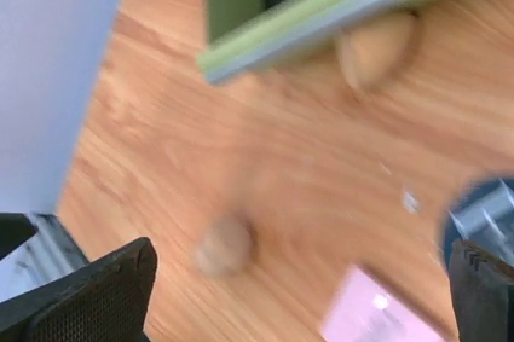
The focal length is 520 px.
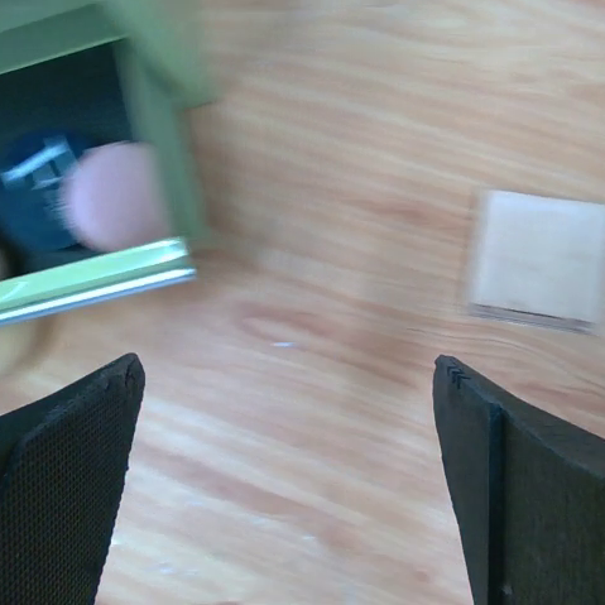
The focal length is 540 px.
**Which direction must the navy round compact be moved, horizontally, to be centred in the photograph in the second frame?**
right

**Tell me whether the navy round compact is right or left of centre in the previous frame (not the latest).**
right

